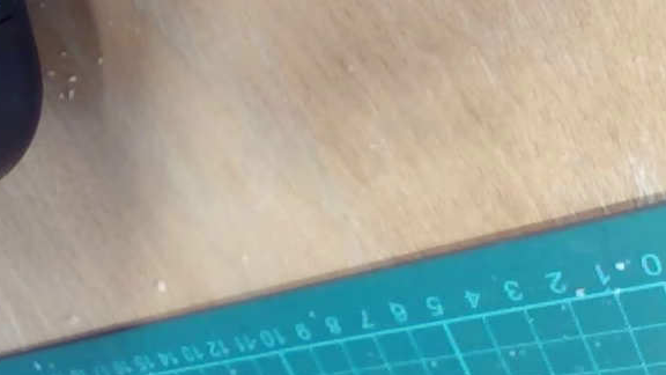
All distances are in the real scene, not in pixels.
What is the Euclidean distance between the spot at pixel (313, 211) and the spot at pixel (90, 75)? 10.3 cm
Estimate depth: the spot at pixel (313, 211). 31.8 cm
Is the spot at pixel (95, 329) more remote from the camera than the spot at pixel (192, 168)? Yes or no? Yes
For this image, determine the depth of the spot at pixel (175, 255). 35.1 cm
